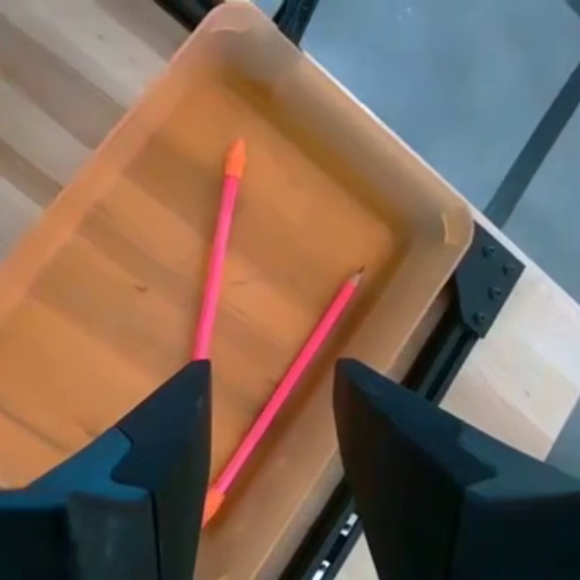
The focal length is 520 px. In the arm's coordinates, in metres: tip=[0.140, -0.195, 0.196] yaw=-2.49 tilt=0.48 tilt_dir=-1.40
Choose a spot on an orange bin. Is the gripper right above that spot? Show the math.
Orange bin: at (45, 347)
Where the gripper would land: (167, 341)
Offset right in the image ~ -0.070 m
Offset up in the image ~ -0.002 m
Image right, in the arm's axes = (cos(yaw), sin(yaw)) = (cos(-2.49), sin(-2.49)) = (-0.795, -0.606)
Image up, in the arm's axes = (-sin(yaw), cos(yaw)) = (0.606, -0.795)
Move = offset right * image right + offset up * image up = -0.070 * (-0.795, -0.606) + (-0.002) * (0.606, -0.795) = (0.054, 0.044) m
New position = tip + move = (0.140, -0.195) + (0.054, 0.044) = (0.194, -0.151) m
Distance to move = sqrt(0.054**2 + 0.044**2) = 0.070 m
Lined up (within 0.02 m)? 0.070 >= 0.02, so no
